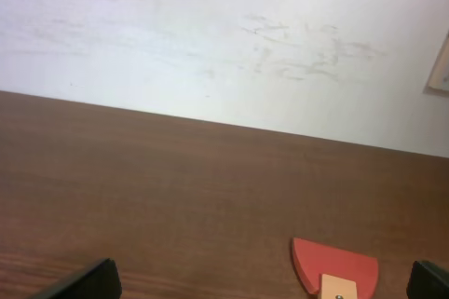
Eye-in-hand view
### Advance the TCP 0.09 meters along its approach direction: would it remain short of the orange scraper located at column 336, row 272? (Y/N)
Y

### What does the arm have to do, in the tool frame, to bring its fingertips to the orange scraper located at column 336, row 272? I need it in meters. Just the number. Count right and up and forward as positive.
[0.077, -0.161, 0.165]

